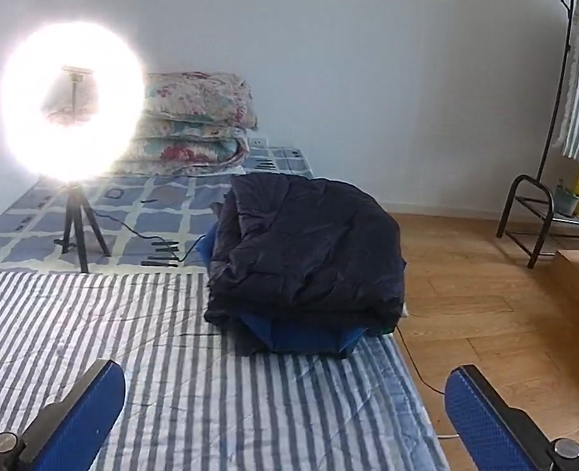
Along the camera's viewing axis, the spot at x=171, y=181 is 116.0cm out.
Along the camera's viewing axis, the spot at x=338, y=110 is 172.6cm out.
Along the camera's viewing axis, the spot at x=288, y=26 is 150.4cm out.
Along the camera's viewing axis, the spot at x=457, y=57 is 166.7cm out.
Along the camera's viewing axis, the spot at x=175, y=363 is 53.0cm out.
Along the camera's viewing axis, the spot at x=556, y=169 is 190.7cm out.
